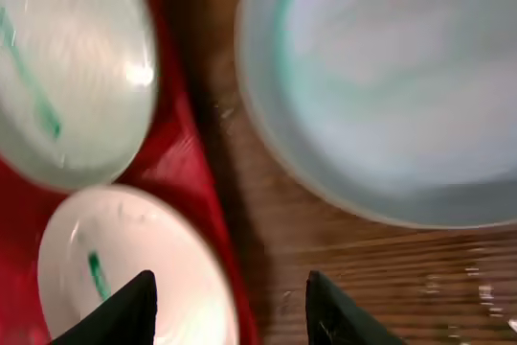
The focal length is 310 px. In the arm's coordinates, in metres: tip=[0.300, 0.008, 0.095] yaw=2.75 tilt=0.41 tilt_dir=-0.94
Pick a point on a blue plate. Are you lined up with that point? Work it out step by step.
Blue plate: at (397, 96)
Spot straight below the gripper: (291, 193)
Offset right in the image ≈ 0.052 m
Offset up in the image ≈ 0.058 m
Image right, in the arm's axes = (cos(yaw), sin(yaw)) = (cos(2.75), sin(2.75)) = (-0.924, 0.382)
Image up, in the arm's axes = (-sin(yaw), cos(yaw)) = (-0.382, -0.924)
Move = offset right × image right + offset up × image up = 0.052 × (-0.924, 0.382) + 0.058 × (-0.382, -0.924) = (-0.070, -0.034) m
Goal = tip + move = (0.300, 0.008) + (-0.070, -0.034) = (0.230, -0.026) m
Length of the move = √((-0.070)² + (-0.034)²) = 0.078 m
Lined up (within 0.02 m)? 0.078 ≥ 0.02, so no
